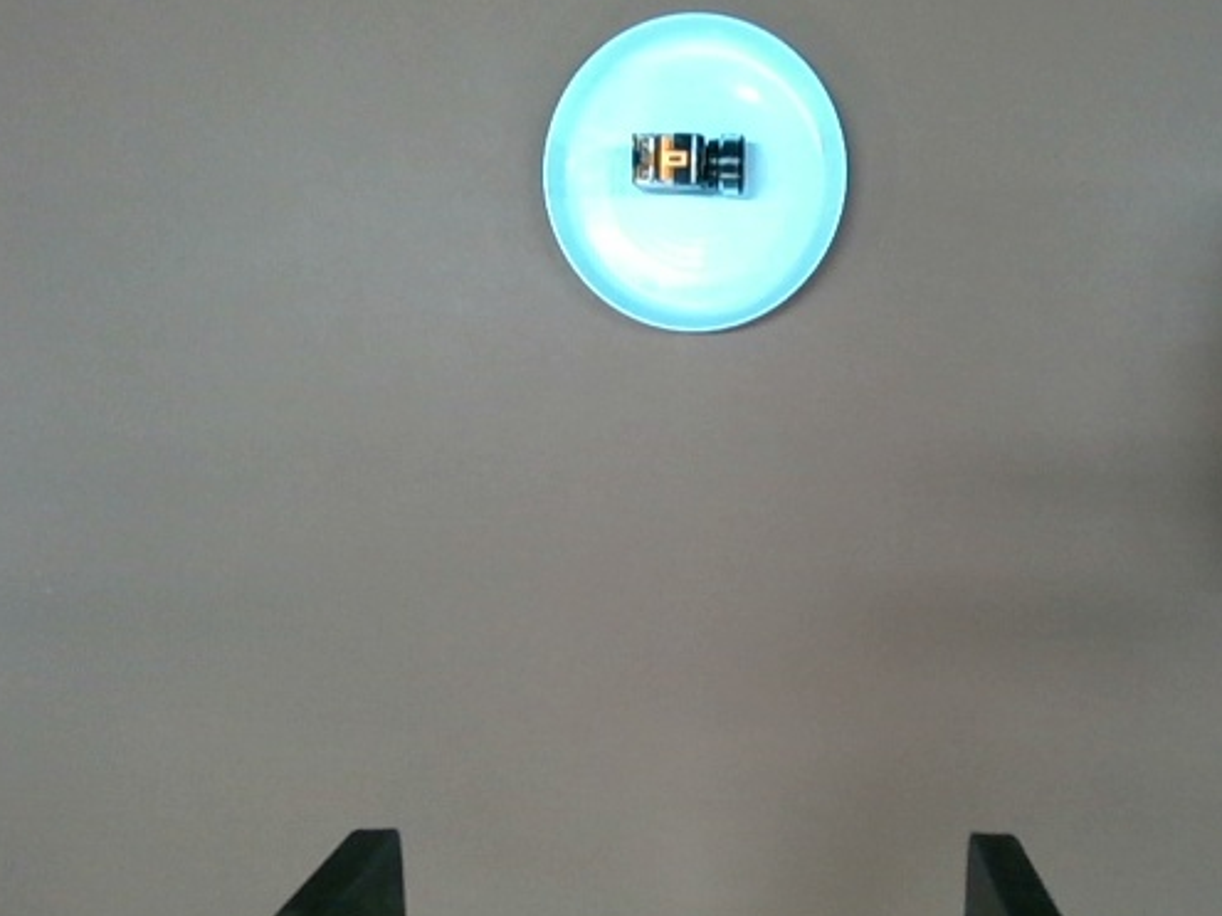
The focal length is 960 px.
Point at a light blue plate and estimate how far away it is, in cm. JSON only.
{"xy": [685, 265], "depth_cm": 60.2}
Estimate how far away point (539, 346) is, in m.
0.624
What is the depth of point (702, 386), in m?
0.623
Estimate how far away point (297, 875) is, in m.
0.709
